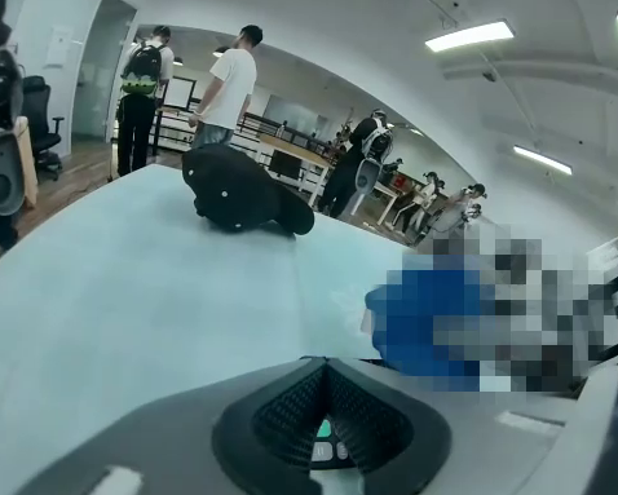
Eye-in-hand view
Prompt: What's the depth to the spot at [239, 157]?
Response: Approximately 29.5 centimetres.

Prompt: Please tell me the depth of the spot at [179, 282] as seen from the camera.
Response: It's roughly 22.7 centimetres from the lens.

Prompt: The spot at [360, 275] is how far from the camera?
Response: 41.9 centimetres from the camera.

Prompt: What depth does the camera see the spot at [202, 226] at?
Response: Roughly 34.2 centimetres.

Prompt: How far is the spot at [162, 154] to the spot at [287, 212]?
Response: I get 351.8 centimetres.

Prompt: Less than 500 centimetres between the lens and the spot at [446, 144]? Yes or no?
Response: yes

